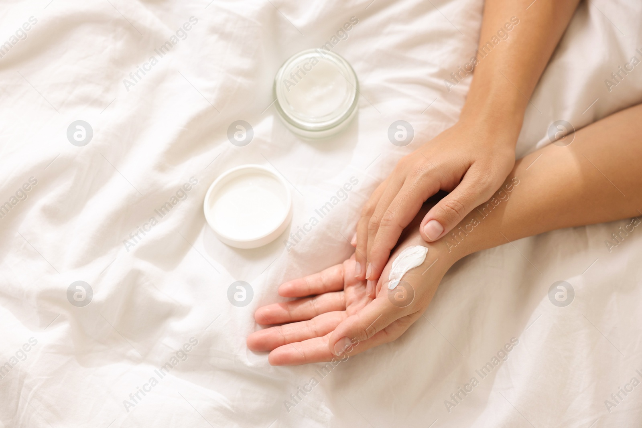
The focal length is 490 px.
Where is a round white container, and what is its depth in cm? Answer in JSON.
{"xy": [248, 206], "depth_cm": 39.0}
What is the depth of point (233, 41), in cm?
39.4
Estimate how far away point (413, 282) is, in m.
0.341
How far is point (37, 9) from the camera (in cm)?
39.3
